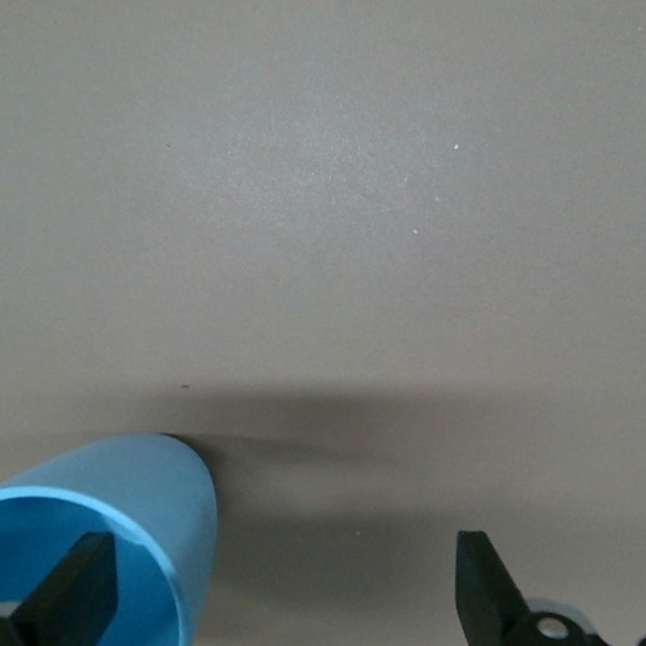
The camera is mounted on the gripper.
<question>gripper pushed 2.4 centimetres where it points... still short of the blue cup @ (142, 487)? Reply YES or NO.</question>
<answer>NO</answer>
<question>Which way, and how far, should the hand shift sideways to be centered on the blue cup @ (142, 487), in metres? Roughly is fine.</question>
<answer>0.04 metres to the left</answer>
